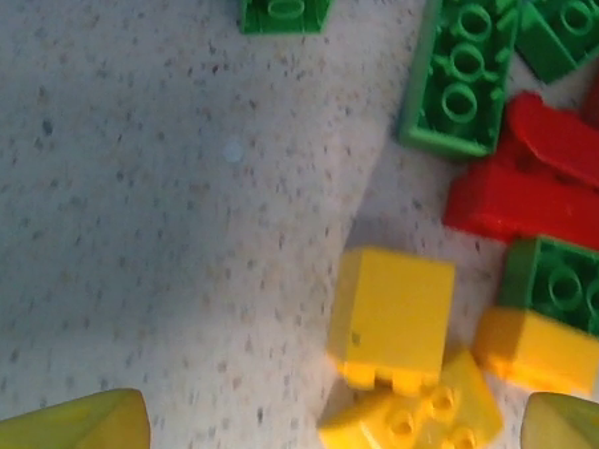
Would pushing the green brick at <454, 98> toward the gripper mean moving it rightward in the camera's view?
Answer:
No
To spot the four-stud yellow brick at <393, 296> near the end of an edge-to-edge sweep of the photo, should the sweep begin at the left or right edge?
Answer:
Left
